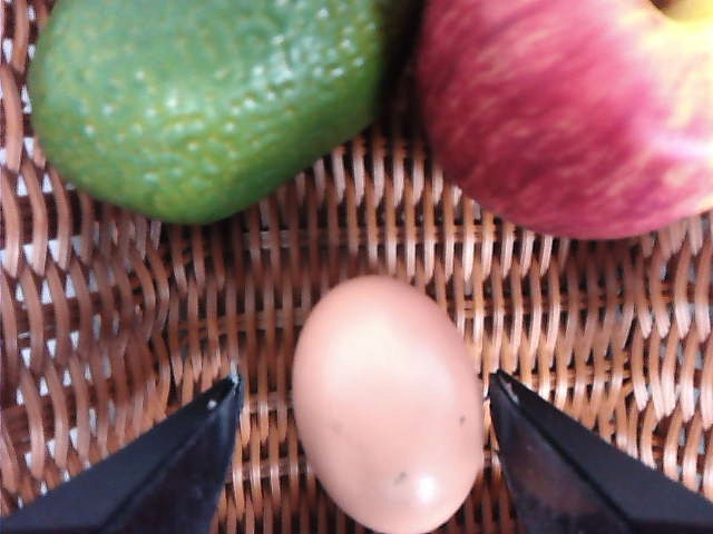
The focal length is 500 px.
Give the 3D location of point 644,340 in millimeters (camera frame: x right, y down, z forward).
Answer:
(76, 21, 141)

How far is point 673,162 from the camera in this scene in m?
0.074

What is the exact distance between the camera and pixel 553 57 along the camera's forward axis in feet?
0.233

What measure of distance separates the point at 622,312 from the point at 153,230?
5.18 inches

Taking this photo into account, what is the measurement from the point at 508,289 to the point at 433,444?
0.185ft

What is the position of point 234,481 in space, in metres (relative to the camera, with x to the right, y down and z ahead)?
(-0.039, 0.062, 0.146)

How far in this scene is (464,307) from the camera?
14.3 centimetres

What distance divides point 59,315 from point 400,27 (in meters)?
0.094

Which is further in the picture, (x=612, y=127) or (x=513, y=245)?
(x=513, y=245)

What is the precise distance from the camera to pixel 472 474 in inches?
4.46

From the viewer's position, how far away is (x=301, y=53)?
0.285 feet

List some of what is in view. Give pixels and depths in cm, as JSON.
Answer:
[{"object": "egg", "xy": [389, 404], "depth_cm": 10.5}, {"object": "green avocado", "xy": [213, 94], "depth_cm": 8.5}]

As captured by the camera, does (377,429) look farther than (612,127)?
Yes

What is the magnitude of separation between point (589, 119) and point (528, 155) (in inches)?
0.41

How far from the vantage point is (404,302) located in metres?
0.112

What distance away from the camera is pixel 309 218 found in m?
0.140

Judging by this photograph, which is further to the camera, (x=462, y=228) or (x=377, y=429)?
(x=462, y=228)

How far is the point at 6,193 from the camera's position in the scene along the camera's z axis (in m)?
0.101
